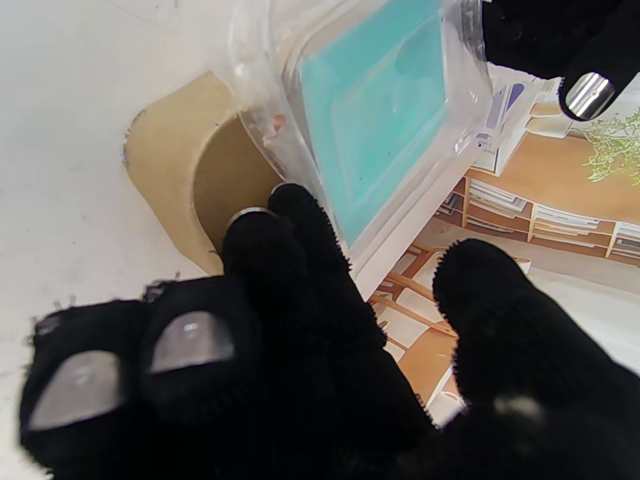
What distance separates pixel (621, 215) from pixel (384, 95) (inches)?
27.1 in
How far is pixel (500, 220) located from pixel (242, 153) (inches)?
26.1 in
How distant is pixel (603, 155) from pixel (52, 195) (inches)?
33.3 in
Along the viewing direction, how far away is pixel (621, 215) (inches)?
24.6 in
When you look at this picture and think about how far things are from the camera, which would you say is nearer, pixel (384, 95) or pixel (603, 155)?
Pixel (384, 95)
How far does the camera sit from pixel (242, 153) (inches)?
5.1 in
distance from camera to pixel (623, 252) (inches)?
22.1 in
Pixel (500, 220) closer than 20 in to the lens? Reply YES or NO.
NO
